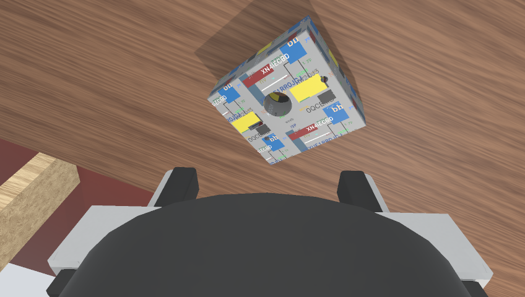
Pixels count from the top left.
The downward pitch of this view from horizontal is 46 degrees.
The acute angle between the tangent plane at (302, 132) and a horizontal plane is 0 degrees.
